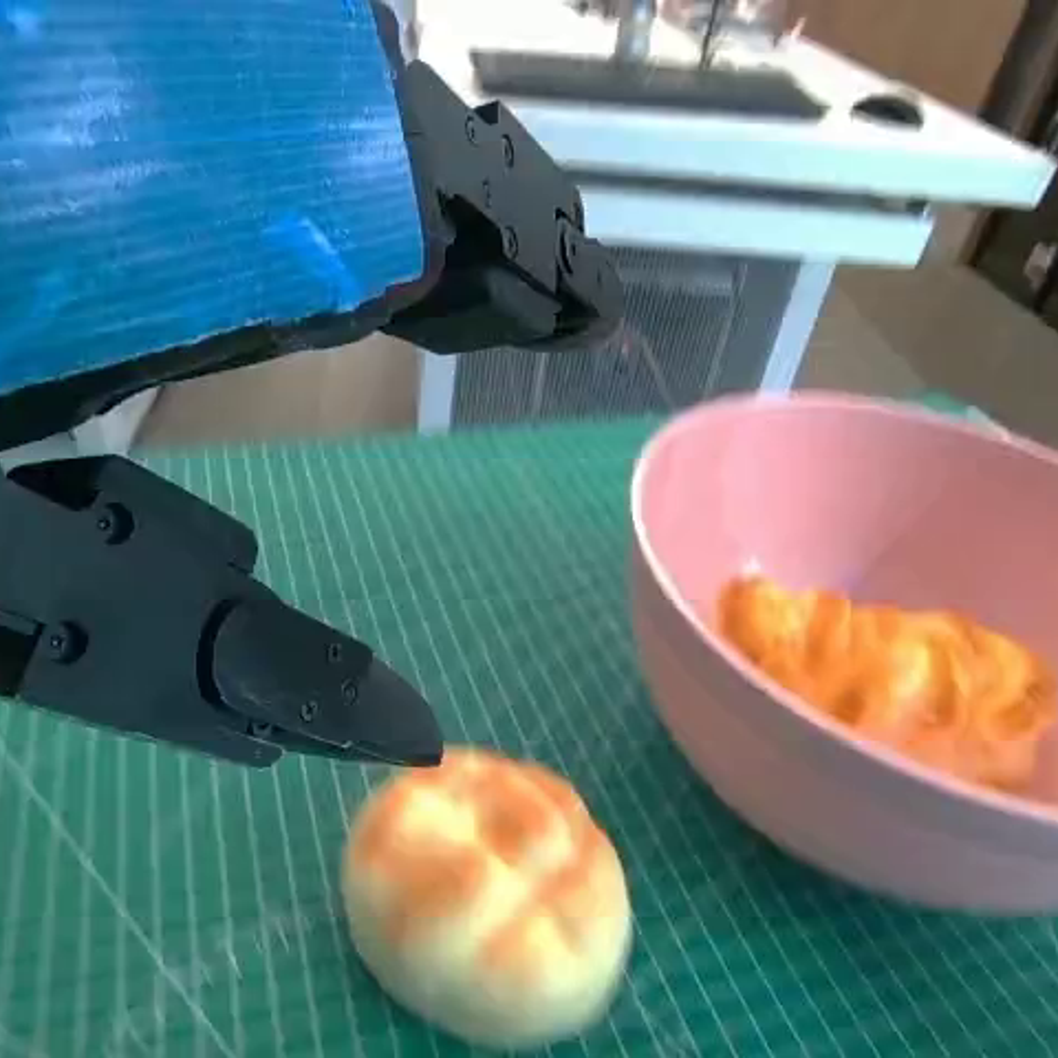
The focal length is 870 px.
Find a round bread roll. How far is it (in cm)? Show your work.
Location: (488, 891)
Endpoints: (365, 963), (611, 844)
Size in the image = √((611 − 365)² + (963 − 844)²) = 273 px
Real size ≈ 7.1 cm
Distance = focal length × real size / size in the image = 870 × 7.1 / 273 = 22.6 cm
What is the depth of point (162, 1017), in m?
0.221
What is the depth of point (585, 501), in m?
0.431
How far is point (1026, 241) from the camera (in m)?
2.563
